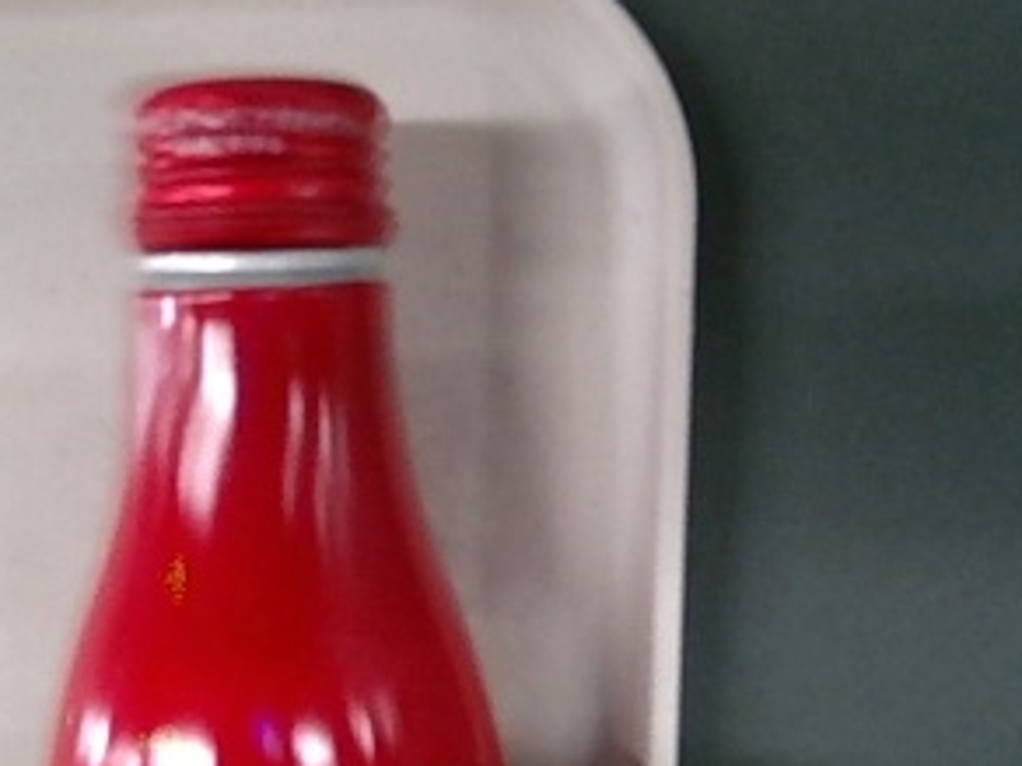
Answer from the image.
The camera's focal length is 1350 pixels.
Operator: Is the red cap at [253, 159] neither right of the centre nor in the exact middle of the photo?
Robot: yes
Operator: Pushing the red cap at [253, 159] from its left side in the image, would it travel toward the edge or the middle of the photo?
Robot: the middle
